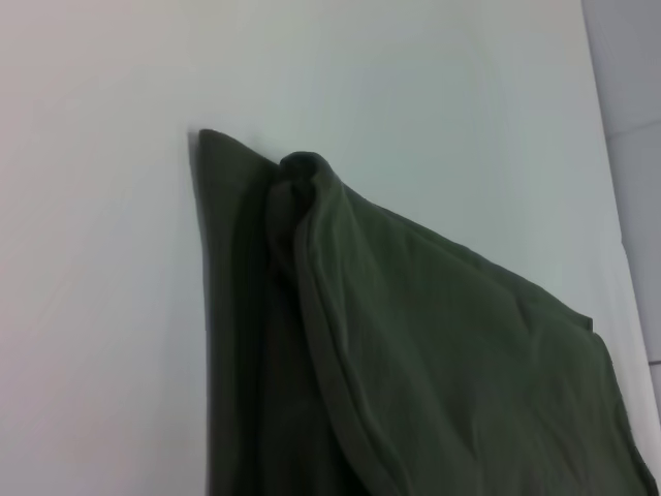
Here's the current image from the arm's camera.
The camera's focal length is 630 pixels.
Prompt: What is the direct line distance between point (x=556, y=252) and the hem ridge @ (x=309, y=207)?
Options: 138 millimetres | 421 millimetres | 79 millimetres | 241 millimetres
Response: 421 millimetres

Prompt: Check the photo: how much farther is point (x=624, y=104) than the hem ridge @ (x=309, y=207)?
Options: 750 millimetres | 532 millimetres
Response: 750 millimetres

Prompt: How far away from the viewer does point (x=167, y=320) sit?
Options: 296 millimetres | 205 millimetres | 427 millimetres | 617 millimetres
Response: 205 millimetres

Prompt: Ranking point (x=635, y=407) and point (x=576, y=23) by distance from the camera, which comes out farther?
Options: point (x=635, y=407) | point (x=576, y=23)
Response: point (x=576, y=23)

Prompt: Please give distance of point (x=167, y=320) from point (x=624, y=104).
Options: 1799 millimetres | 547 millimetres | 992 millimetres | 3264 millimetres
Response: 992 millimetres

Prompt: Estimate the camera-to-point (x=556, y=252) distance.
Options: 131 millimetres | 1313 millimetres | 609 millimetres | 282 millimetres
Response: 609 millimetres

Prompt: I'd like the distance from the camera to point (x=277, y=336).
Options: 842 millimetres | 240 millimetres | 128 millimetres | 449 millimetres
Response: 240 millimetres

